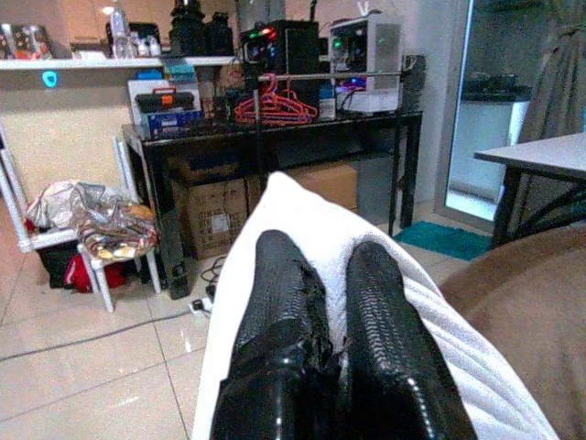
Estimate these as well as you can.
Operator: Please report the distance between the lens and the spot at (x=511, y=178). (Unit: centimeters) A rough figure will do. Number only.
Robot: 86
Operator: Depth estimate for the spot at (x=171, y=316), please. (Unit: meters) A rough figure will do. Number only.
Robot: 1.46
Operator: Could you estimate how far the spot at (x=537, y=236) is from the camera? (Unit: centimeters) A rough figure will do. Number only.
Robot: 55
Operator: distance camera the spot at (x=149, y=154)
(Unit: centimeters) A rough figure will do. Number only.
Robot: 135
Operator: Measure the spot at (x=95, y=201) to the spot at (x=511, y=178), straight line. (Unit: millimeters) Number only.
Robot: 1411
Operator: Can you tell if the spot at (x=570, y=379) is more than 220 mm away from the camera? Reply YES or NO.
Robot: YES
